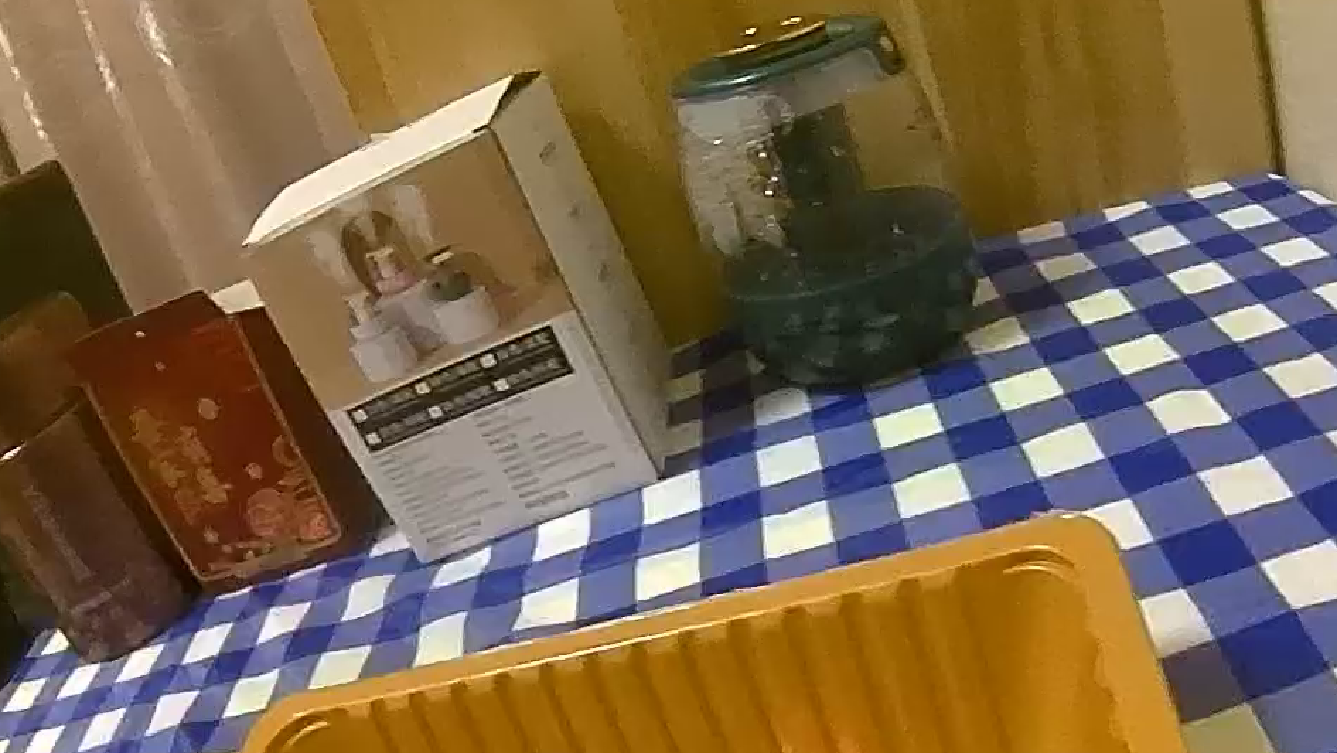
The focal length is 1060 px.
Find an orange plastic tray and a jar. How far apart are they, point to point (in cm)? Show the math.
Orange plastic tray: at (876, 723), depth ≈ 28.7 cm
Jar: at (828, 218), depth ≈ 45.0 cm
Offset across the image ≈ 19.0 cm
Depth offset = 45.0 - 28.7 = 16.3 cm
Total distance = sqrt(offset across the image^2 + depth offset^2) = sqrt(19.0^2 + 16.3^2) = 25.0 cm
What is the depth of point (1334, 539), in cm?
32.4
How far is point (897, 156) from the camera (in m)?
0.447
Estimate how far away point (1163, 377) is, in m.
0.433
